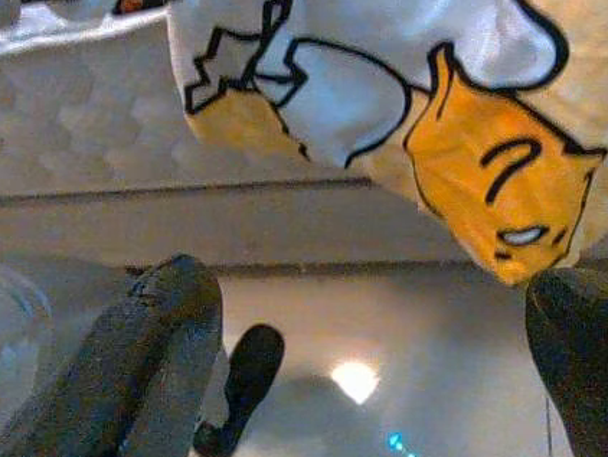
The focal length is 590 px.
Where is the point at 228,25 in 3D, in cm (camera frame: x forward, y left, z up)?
(31.0, 4.0, 10.8)

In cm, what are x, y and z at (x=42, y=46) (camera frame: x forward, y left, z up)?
(38.0, 16.8, 11.7)

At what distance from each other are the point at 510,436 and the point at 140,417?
0.639m

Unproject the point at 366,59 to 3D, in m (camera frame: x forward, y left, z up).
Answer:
(0.318, -0.035, 0.093)

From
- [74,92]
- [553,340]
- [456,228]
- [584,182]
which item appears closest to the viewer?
[553,340]

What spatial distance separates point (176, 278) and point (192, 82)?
290mm

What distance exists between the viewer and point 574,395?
0.086 m

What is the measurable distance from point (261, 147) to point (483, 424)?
42.4cm

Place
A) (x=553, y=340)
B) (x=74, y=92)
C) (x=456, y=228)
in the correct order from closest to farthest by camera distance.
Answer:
(x=553, y=340) < (x=456, y=228) < (x=74, y=92)

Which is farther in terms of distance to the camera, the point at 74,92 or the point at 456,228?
the point at 74,92

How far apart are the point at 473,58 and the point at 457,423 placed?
47.8 cm

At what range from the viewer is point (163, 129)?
0.455m

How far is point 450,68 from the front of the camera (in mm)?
296

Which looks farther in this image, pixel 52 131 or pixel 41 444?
pixel 52 131

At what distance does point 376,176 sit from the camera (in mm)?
398

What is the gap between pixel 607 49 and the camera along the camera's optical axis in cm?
23.9

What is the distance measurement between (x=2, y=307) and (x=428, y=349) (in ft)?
1.662

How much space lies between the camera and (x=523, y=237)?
316mm

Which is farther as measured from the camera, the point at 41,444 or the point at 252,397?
the point at 252,397

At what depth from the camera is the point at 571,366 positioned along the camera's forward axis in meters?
0.086

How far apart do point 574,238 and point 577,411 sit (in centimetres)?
25.4

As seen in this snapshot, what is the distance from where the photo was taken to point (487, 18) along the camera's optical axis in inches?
10.48

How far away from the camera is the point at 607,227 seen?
0.330 meters
